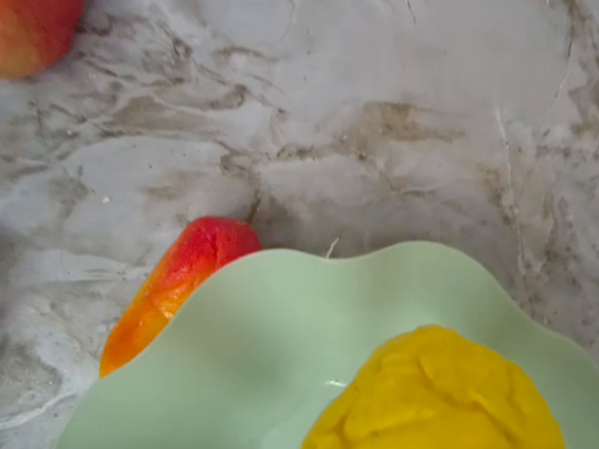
Depth reading at the surface at (44, 176)?
Answer:
10.5 in
Given the surface at (514, 238) and the surface at (163, 5), return the one farther from the camera.
Answer:
the surface at (163, 5)
Please compute the straight-line distance between the surface at (445, 296) and the surface at (514, 238).
Answer:
3.0 in
Tell me if the surface at (445, 296) is farther away than the surface at (583, 238).
Answer:
no
Seen from the camera, which is farther off, the surface at (581, 244) or the surface at (453, 375)?
Answer:
the surface at (581, 244)
